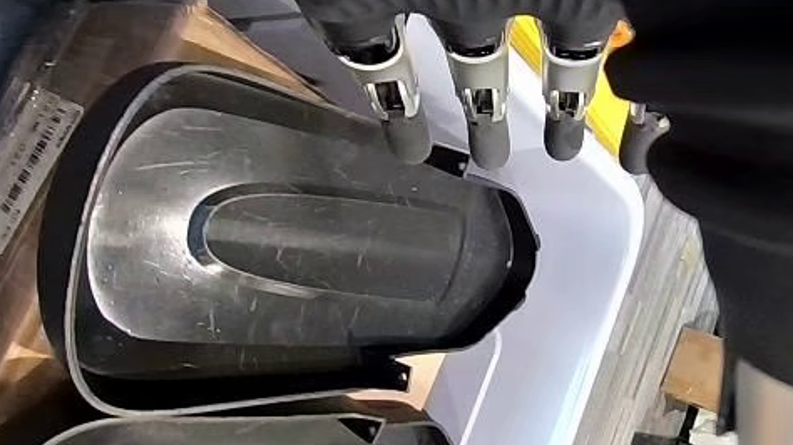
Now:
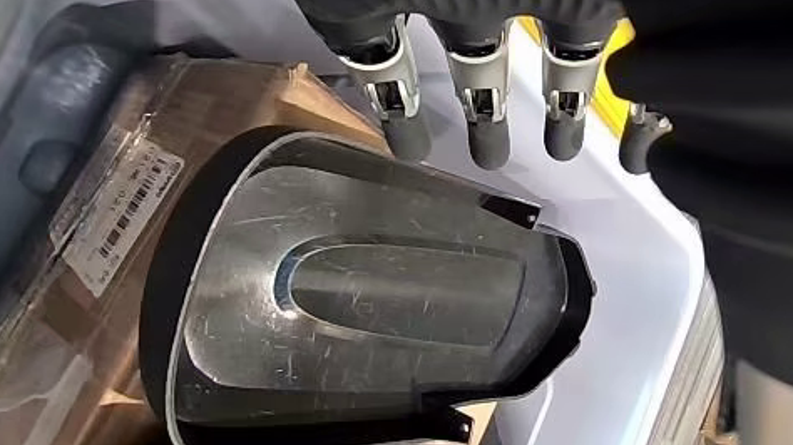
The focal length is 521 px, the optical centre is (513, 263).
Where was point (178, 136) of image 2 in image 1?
[77, 83]
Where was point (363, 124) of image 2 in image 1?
[276, 67]
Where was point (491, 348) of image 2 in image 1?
[433, 303]
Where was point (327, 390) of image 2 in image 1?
[255, 343]
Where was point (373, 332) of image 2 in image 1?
[303, 284]
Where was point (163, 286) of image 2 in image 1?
[56, 232]
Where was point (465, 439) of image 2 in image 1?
[404, 387]
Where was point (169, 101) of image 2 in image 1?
[69, 48]
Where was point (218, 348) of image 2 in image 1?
[129, 300]
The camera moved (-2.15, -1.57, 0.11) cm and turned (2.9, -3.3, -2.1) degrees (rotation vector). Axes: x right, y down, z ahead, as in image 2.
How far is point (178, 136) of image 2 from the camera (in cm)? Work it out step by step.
Match in image 1: (77, 83)
Lens distortion: small
Without the rotation = (77, 83) rotated by (-2.9, 3.3, 2.1) degrees = (138, 105)
Disparity in x = 138 - 178 = -40 px
Pixels from centre = 138 - 513 = -375 px
Depth = (focal length * move right - pixels from centre * move ahead) / disparity = (521 * (-2.15) - (-375) * 0.11) / (-40) = (-1120.15 - (-41.25)) / (-40) = -1078.9 / (-40) = 27.0 cm
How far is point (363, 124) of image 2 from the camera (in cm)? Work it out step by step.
Match in image 1: (276, 67)
Lens distortion: small
Without the rotation = (276, 67) rotated by (-2.9, 3.3, 2.1) degrees = (322, 93)
Disparity in x = 322 - 363 = -41 px
Pixels from centre = 322 - 513 = -191 px
Depth = (focal length * move right - pixels from centre * move ahead) / disparity = (521 * (-2.15) - (-191) * 0.11) / (-41) = (-1120.15 - (-21.01)) / (-41) = -1099.14 / (-41) = 26.8 cm
